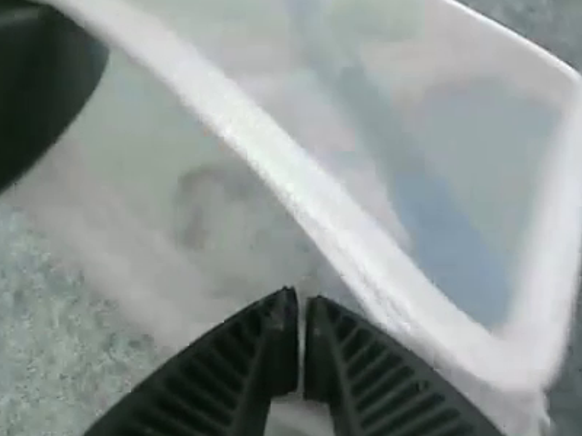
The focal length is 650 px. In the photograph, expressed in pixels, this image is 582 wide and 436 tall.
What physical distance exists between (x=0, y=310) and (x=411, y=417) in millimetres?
232

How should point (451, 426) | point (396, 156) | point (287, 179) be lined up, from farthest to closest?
point (396, 156) → point (287, 179) → point (451, 426)

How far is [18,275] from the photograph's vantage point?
0.287m

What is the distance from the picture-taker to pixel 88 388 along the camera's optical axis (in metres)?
0.269

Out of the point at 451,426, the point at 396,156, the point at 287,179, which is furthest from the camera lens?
the point at 396,156

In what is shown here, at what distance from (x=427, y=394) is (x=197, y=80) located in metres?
0.070

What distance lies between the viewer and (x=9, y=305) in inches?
11.18

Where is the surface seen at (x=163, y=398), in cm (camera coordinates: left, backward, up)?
(1.9, -10.3, -2.8)

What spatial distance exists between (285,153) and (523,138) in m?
0.144

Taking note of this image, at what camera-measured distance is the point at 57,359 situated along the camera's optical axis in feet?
0.901

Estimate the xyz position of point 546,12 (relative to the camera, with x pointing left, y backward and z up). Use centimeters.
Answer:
(-11.4, -28.3, 9.2)

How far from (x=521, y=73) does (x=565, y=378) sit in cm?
11.8

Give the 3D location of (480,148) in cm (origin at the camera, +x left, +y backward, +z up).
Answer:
(-7.1, -23.9, 2.6)

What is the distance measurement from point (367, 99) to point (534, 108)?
0.210ft

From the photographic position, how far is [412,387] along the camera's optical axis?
10.3 centimetres

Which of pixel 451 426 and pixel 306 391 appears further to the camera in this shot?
pixel 306 391

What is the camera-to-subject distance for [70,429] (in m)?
0.266

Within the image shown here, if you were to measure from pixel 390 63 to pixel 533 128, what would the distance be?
6.0 centimetres

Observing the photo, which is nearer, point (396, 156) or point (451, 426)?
point (451, 426)

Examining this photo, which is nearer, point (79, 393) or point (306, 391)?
point (306, 391)

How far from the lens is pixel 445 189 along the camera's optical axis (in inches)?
9.14

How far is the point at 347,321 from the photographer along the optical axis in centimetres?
12.2

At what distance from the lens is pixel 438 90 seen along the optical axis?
0.250 metres
